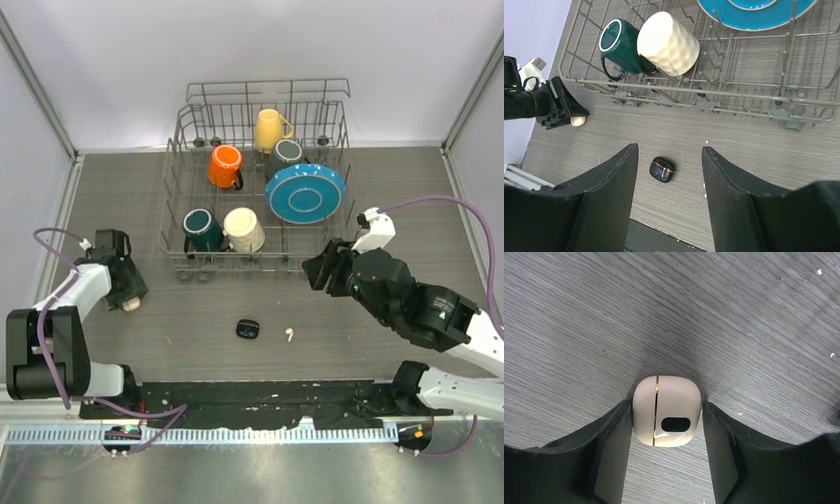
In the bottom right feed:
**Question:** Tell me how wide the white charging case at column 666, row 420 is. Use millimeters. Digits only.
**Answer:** 42

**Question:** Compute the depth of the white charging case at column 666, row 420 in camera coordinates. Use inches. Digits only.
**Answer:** 5.1

